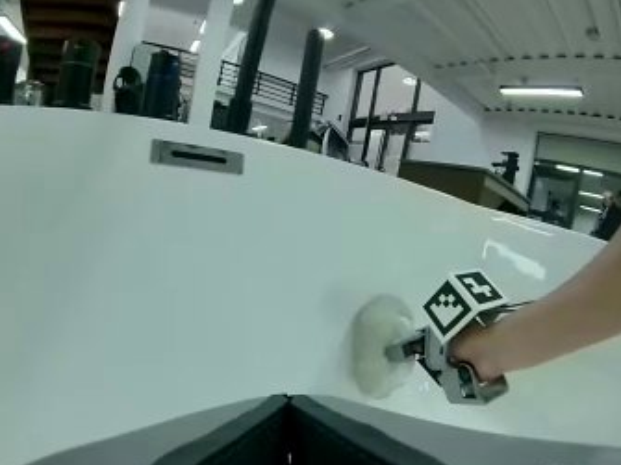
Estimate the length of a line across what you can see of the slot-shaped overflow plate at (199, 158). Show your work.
Actual span ≈ 11.1 cm
Edges: (150, 150), (244, 163)
Span in pixels = √((244 − 150)² + (163 − 150)²) = 95 px
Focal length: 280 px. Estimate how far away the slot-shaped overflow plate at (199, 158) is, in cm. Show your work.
Distance from the camera = focal length × actual span ÷ span in pixels = 280 × 11.1 ÷ 95 = 32.7 cm
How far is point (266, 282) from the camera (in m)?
0.38
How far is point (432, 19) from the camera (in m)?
2.41
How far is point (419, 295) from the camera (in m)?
0.54
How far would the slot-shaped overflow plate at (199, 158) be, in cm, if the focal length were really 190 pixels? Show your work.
Distance from the camera = focal length × actual span ÷ span in pixels = 190 × 11.1 ÷ 95 = 22.2 cm
